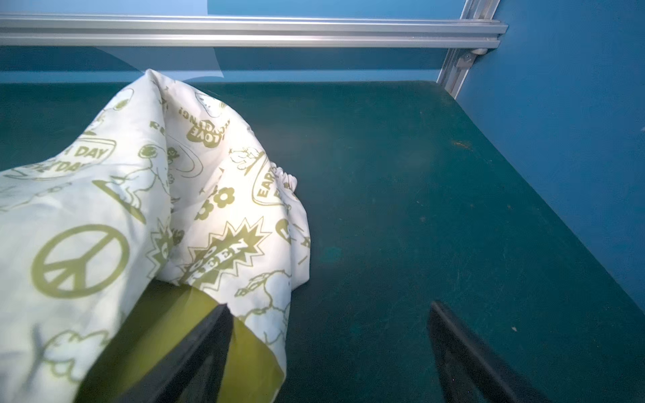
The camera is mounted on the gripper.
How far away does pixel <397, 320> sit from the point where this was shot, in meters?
Roughly 0.162 meters.
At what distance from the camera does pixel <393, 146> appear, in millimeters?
Maybe 292 millimeters.
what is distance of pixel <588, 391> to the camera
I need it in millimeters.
That's 141 millimeters.
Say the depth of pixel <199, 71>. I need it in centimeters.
I'd say 38.4 centimeters.
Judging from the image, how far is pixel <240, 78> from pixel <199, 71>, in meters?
approx 0.066 meters
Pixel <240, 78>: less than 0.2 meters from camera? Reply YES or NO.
NO.
